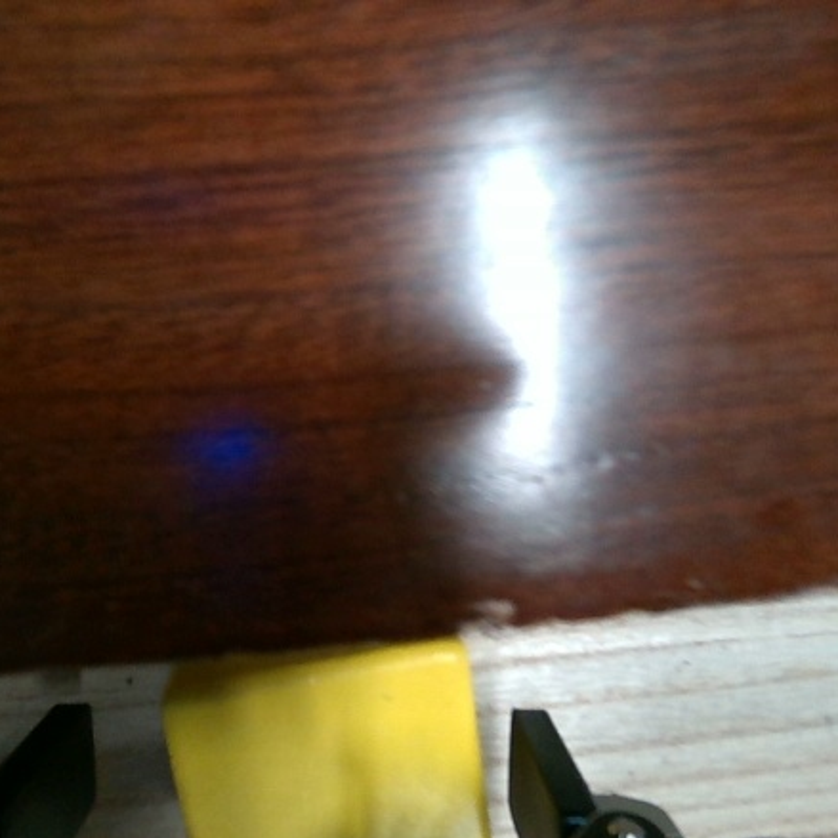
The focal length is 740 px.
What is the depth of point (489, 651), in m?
0.172
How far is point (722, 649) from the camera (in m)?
0.178
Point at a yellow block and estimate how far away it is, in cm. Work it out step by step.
Location: (329, 781)
Opposite edges: (183, 800), (481, 774)
Apparent span = √((481 - 183)² + (800 - 774)²) = 299 px
True span ≈ 4.9 cm
Distance from the camera = focal length · true span / apparent span = 740 · 4.9 / 299 = 12.1 cm
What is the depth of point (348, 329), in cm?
7.2
